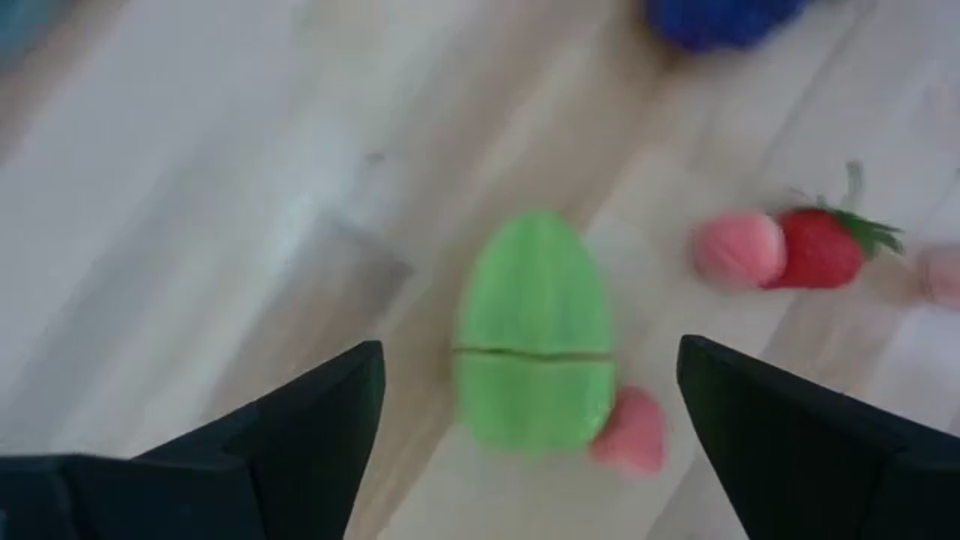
Operator: How far from the camera would you say the ribbed green toy fruit is?
Robot: Around 142 millimetres.
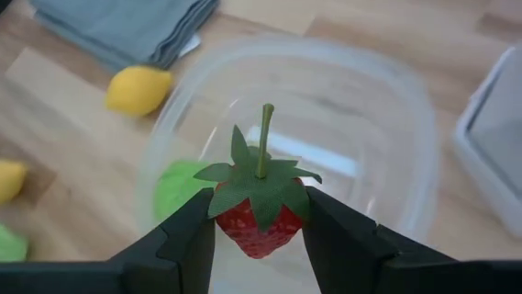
Operator: How far from the camera would you say the green leaf cap near x=258, y=180 is?
Robot: Around 98 millimetres.
